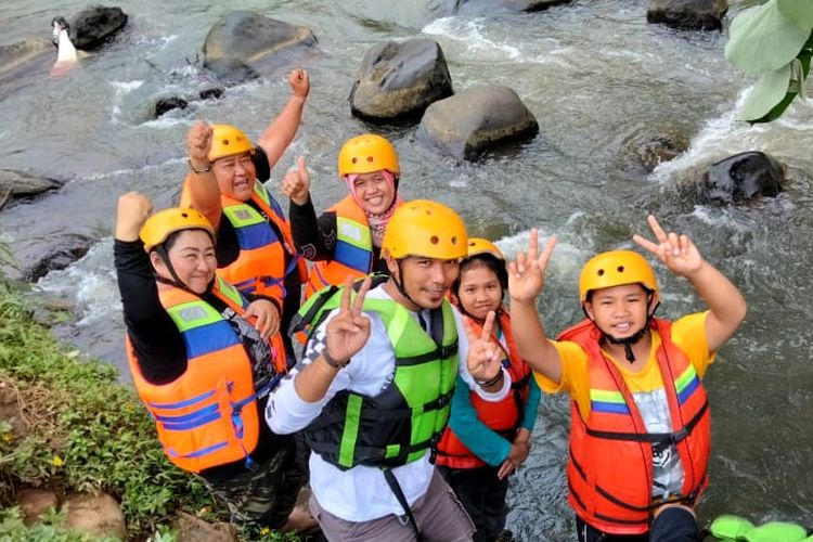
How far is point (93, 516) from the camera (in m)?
3.66
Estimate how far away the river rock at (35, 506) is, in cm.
362.5
